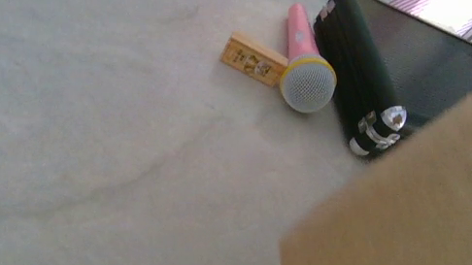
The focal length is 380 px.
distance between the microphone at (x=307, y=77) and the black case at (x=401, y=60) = 11.4 centimeters
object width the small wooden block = 3.0 centimeters
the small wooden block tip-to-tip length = 6.0 centimeters
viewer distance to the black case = 38.7 centimeters
